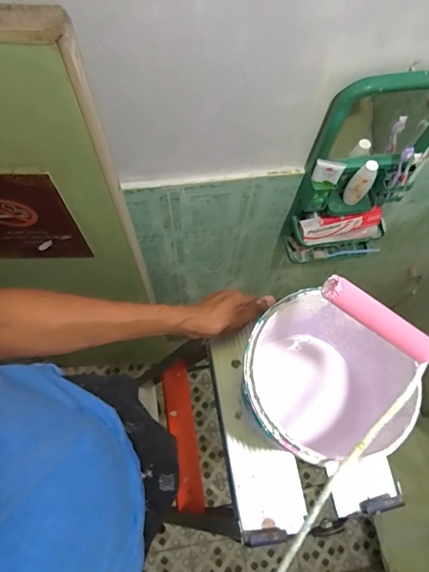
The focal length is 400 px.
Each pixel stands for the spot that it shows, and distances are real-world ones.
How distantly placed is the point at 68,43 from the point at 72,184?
0.956 feet

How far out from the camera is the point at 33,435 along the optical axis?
33.8 centimetres

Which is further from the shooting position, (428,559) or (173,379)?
(428,559)

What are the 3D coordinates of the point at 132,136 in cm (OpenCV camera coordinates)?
(-16.6, -30.4, 80.5)

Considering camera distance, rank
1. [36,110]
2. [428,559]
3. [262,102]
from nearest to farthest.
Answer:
[36,110], [262,102], [428,559]

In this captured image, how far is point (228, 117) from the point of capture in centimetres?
77.9

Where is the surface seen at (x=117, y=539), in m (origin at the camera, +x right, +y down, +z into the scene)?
(-0.096, 0.252, 0.393)

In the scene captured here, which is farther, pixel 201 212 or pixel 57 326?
pixel 201 212

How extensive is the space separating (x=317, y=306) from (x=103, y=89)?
1.820 feet

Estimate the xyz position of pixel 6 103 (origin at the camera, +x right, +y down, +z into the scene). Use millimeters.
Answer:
(-265, -232, 504)

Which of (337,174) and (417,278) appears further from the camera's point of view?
(417,278)

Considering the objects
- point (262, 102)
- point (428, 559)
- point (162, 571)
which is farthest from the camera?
point (162, 571)

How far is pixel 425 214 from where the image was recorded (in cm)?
123.9

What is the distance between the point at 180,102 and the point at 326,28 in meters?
0.276

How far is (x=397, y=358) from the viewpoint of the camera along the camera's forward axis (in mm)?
445

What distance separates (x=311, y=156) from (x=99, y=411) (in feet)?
2.231

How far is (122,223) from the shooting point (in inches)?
32.06

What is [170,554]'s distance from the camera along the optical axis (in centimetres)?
197.1

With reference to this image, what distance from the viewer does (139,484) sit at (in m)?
0.492

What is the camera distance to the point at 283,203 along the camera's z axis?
3.467 ft

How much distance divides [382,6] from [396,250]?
115.6 centimetres

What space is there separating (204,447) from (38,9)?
2.132m

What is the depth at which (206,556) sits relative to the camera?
78.05 inches
